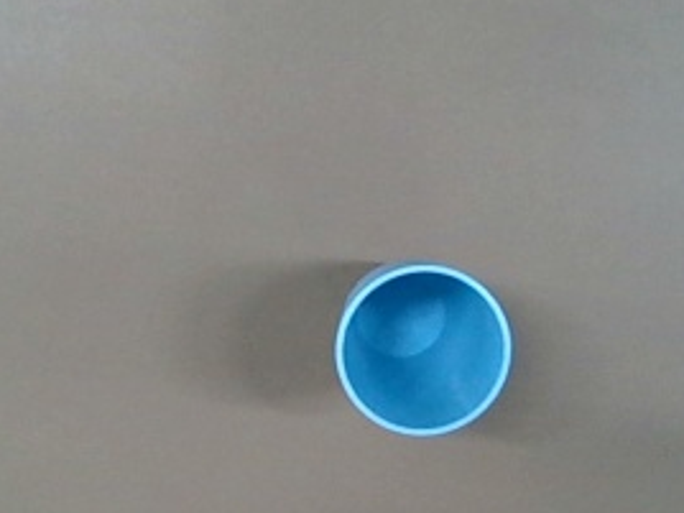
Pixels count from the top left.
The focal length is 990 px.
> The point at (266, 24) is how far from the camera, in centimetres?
Approx. 53.8 cm
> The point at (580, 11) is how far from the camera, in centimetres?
Approx. 54.6 cm
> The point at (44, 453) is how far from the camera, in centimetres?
Approx. 56.0 cm
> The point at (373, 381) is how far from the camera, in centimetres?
Approx. 50.8 cm
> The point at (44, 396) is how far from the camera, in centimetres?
Approx. 55.6 cm
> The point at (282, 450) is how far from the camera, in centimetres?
Approx. 56.7 cm
